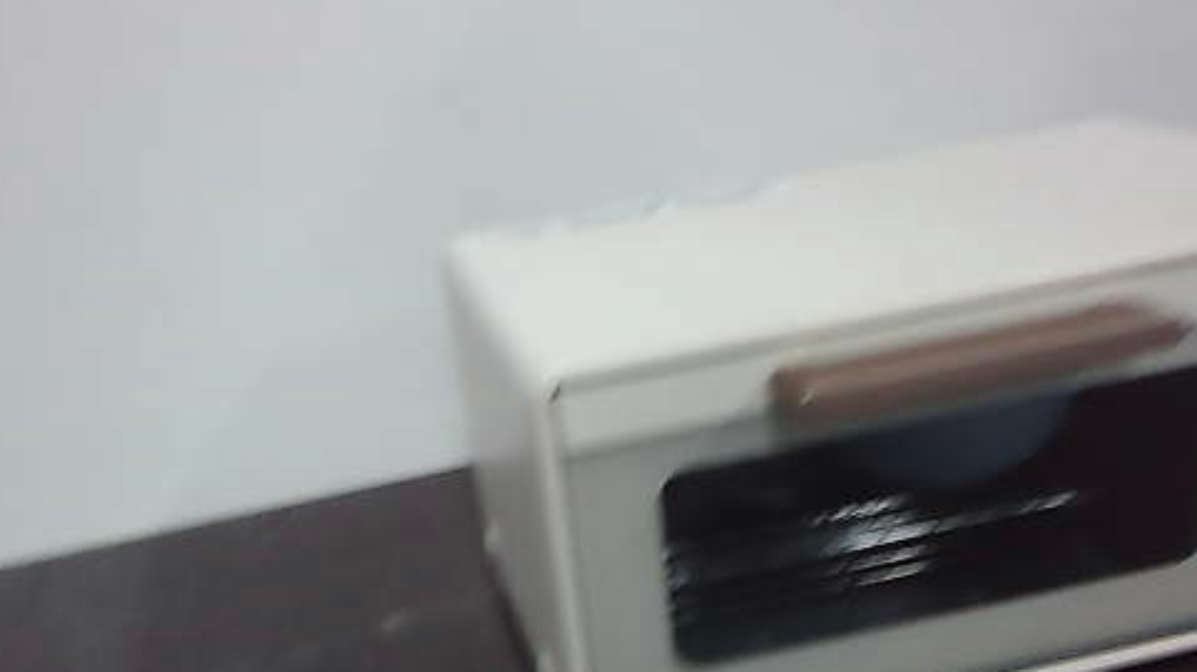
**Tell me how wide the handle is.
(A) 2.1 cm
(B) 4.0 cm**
A

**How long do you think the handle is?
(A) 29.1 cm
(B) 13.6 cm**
B

